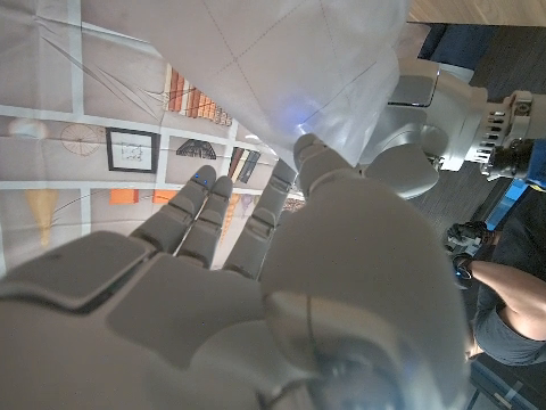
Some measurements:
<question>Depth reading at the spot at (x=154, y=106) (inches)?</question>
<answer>22.9</answer>
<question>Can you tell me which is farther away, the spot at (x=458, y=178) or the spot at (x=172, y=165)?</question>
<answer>spot at (x=458, y=178)</answer>
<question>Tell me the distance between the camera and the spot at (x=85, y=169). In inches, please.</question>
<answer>22.0</answer>
